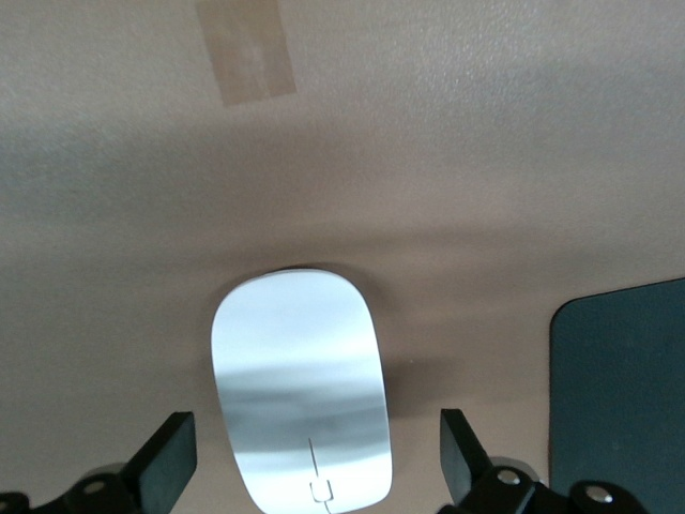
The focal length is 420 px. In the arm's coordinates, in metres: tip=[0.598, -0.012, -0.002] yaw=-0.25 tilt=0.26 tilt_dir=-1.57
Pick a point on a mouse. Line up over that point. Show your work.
Mouse: at (302, 375)
Where the gripper would land: (319, 418)
Gap right in the image ≈ -0.005 m
Gap up in the image ≈ 0.024 m
Image right, in the arm's axes = (cos(yaw), sin(yaw)) = (cos(-0.25), sin(-0.25)) = (0.969, -0.247)
Image up, in the arm's axes = (-sin(yaw), cos(yaw)) = (0.247, 0.969)
Move = gap right × image right + gap up × image up = -0.005 × (0.969, -0.247) + 0.024 × (0.247, 0.969) = (0.001, 0.024) m
New position = tip + move = (0.598, -0.012) + (0.001, 0.024) = (0.599, 0.012) m
Length of the move = √(0.001² + 0.024²) = 0.024 m
Lined up before the move (within 0.02 m)? 0.024 ≥ 0.02, so no
